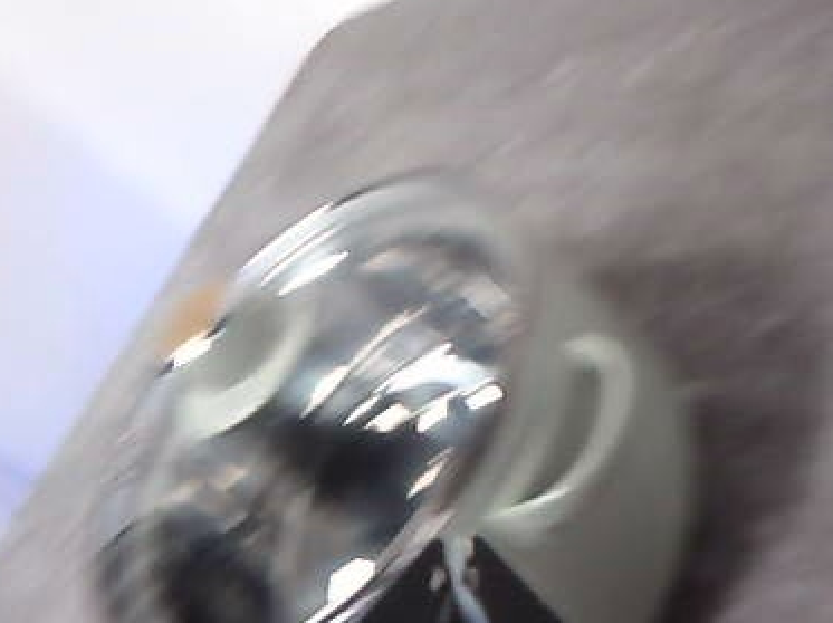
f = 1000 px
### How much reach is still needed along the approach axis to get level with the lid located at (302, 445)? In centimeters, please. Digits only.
35.1

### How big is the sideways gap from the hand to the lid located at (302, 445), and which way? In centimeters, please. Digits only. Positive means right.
-7.8

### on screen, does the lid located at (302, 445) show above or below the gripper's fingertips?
above

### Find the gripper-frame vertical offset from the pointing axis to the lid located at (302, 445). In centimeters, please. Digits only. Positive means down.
15.0

